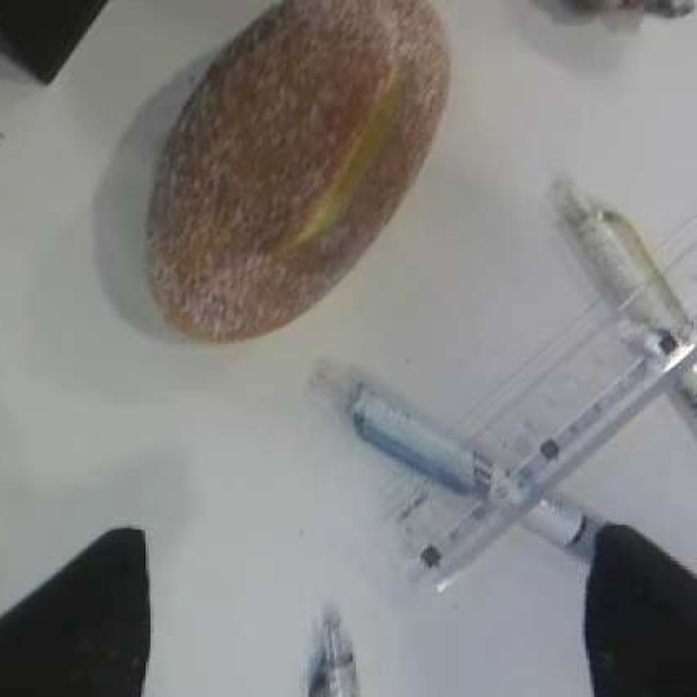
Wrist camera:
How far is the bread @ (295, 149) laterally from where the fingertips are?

That's 1.8cm to the left.

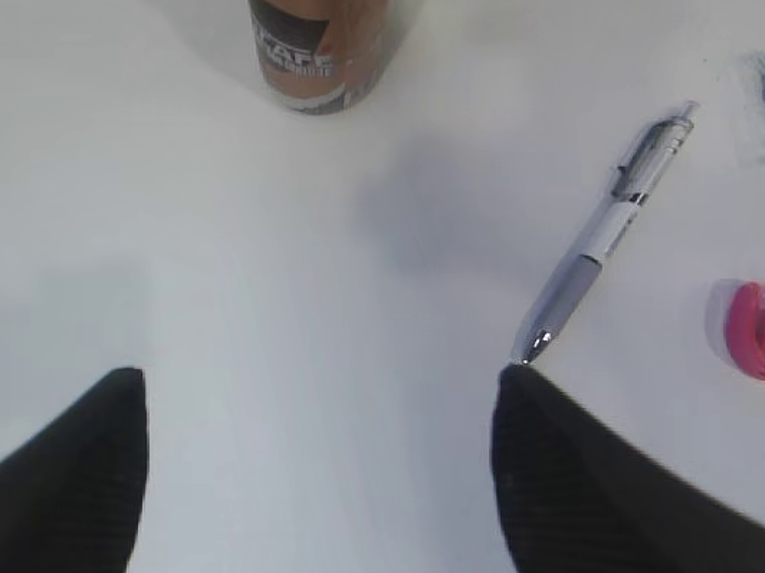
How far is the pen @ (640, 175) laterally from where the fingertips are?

That's 15.0cm to the right.

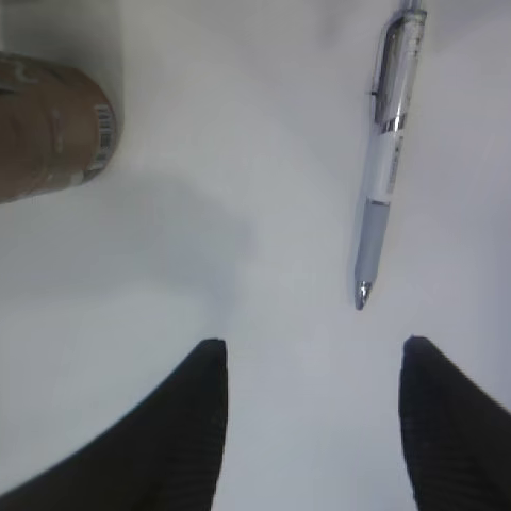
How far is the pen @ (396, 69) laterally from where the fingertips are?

That's 3.7cm to the right.

